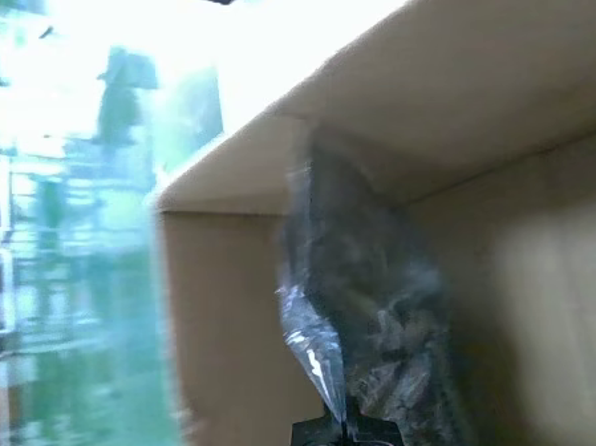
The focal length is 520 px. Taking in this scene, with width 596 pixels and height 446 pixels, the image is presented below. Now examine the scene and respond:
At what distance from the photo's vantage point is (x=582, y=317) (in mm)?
245

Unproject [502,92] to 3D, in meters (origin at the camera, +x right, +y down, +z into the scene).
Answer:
(0.076, -0.048, 0.189)

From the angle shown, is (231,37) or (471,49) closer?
(471,49)

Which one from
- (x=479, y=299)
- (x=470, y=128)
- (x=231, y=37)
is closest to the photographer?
(x=470, y=128)

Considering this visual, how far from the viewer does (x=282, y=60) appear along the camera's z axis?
1.472 feet

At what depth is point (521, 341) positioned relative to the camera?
27.0 centimetres

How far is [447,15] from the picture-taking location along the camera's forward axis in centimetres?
13.8

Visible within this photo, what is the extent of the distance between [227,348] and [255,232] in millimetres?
65

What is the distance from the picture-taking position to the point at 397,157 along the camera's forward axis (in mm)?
241

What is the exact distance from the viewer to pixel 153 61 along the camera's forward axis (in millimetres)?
685

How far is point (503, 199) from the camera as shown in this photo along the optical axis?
0.280m

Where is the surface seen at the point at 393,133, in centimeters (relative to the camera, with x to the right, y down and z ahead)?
(4.0, -3.7, 21.4)

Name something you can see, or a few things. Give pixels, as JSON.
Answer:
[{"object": "bag", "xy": [367, 292]}]

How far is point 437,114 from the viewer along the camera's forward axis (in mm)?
200

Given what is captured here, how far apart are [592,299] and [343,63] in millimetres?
175

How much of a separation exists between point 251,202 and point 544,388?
0.585 feet

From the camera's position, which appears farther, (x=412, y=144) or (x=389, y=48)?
(x=412, y=144)
